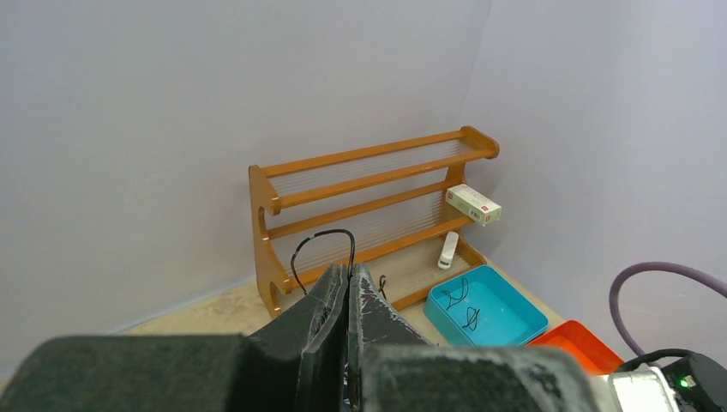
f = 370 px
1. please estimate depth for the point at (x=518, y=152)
84.4 centimetres
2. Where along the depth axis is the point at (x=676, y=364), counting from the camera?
26.1 centimetres
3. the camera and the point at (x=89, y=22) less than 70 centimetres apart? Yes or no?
Yes
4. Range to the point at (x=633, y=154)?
66.4 centimetres
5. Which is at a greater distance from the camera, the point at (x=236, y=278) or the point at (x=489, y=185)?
The point at (x=489, y=185)
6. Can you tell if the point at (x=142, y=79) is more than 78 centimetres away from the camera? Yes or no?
No
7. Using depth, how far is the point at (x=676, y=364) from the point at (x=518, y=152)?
64.2 centimetres
